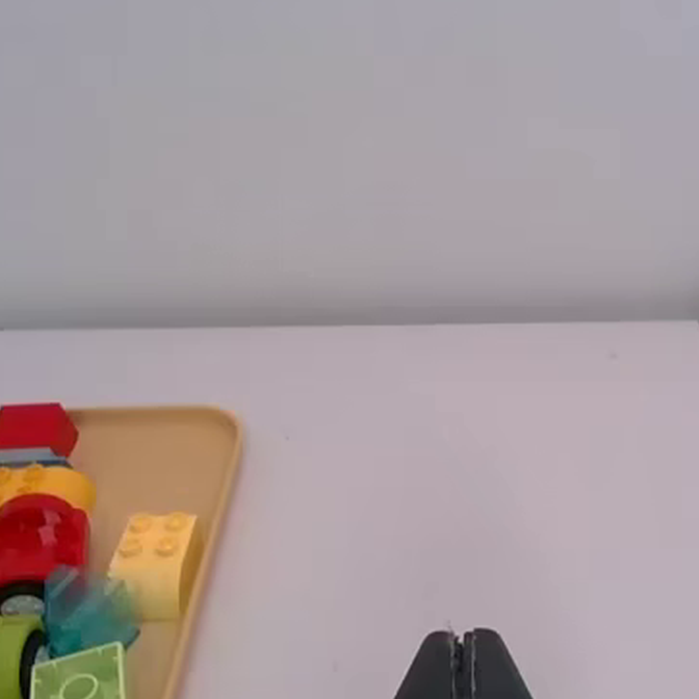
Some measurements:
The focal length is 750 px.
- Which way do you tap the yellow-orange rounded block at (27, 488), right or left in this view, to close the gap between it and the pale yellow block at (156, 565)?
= right
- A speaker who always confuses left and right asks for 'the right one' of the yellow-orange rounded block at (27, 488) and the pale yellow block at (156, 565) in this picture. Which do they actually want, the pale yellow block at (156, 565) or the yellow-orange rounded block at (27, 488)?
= the yellow-orange rounded block
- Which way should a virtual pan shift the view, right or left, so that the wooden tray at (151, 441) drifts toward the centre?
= left
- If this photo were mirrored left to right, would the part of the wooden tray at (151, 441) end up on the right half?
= yes
